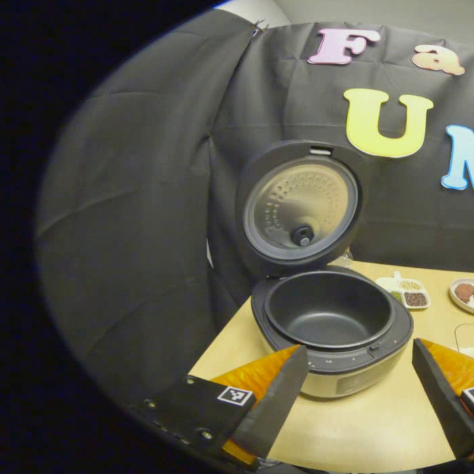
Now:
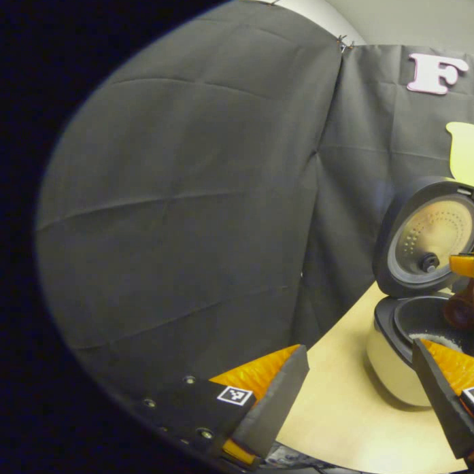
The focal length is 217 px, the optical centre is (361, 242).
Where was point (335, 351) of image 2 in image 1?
[238, 340]
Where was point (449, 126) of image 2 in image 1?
[348, 93]
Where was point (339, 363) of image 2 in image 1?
[242, 352]
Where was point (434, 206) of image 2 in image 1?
[287, 172]
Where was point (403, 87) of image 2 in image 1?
[304, 61]
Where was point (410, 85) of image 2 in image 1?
[311, 58]
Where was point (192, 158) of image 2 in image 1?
[94, 165]
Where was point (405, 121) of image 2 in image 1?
[299, 92]
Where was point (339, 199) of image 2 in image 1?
[233, 180]
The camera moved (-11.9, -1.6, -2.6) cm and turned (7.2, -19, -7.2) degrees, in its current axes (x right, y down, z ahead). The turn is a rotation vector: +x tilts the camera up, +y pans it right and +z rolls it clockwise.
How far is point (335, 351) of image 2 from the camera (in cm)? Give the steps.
In image 1: (238, 340)
Lens distortion: too large to triangulate
Estimated depth ≈ 45.2 cm
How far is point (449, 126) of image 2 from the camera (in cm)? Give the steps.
In image 1: (348, 93)
Lens distortion: too large to triangulate
Estimated depth ≈ 73.3 cm
